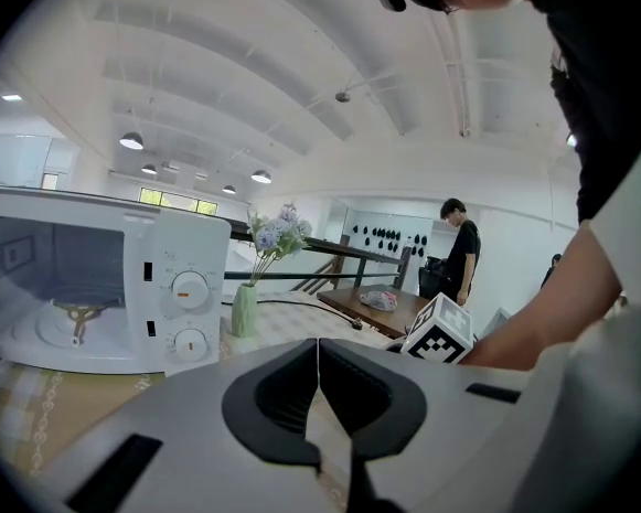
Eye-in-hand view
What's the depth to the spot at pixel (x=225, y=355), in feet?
About 0.9ft from the camera.
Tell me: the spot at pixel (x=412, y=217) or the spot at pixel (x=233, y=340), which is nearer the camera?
The spot at pixel (x=233, y=340) is nearer.
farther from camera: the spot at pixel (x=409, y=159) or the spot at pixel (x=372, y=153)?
Probably the spot at pixel (x=372, y=153).
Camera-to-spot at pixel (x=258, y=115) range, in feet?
The spot at pixel (x=258, y=115) sits about 9.7ft away.
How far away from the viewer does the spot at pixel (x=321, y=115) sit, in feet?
9.5ft.
